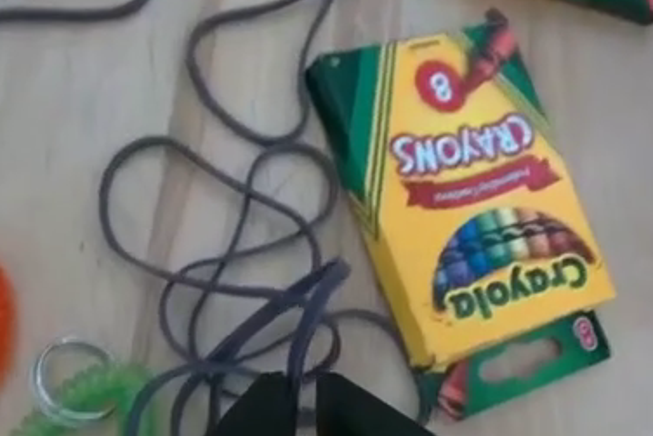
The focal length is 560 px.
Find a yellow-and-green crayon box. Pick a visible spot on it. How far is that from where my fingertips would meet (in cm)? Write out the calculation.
Where the fingertips would meet: pixel (303, 390), depth: about 11.0 cm
Yellow-and-green crayon box: pixel (448, 162), depth: about 16.7 cm
Ahead = object depth - fingertip depth = 16.7 - 11.0 = 5.7 cm
Right of the fingertips: about 4.9 cm
Down from the fingertips: about -5.8 cm
Total distance = sqrt(ahead^2 + right^2 + down^2) = sqrt(5.7^2 + 4.9^2 + (-5.8)^2) = 9.5 cm
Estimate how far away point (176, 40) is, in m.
0.167
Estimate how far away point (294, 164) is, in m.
0.167
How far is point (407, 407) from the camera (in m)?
0.160
